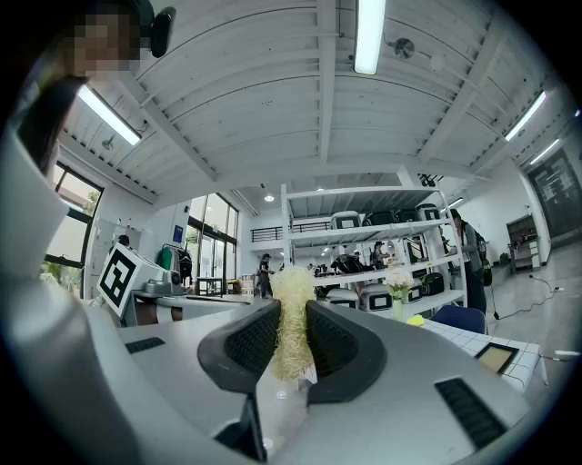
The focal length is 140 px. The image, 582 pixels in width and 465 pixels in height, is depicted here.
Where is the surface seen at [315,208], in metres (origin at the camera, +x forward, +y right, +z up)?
(1.696, 0.269, 0.324)

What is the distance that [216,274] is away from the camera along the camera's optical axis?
4885 mm

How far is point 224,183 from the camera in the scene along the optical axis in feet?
7.412

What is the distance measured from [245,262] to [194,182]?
15.411ft

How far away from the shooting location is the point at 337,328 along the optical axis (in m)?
0.068

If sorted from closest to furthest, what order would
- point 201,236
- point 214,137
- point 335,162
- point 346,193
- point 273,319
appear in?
point 273,319 → point 346,193 → point 214,137 → point 335,162 → point 201,236

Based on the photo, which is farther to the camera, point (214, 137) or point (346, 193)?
point (214, 137)

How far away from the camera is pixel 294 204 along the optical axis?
61.20 inches

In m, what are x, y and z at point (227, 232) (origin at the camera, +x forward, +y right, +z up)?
(5.887, -3.001, 0.054)

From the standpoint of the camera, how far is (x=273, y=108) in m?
1.302

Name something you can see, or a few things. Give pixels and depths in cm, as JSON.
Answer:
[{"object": "scrubber", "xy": [292, 321], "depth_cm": 10.2}]

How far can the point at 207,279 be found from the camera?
374.5 centimetres

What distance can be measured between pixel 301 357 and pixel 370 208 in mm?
2024

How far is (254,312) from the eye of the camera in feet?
0.268

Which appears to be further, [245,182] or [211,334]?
[245,182]

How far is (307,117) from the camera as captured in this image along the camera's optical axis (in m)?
1.453

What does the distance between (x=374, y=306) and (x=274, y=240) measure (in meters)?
6.032

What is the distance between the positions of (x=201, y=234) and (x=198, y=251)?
1.905 ft
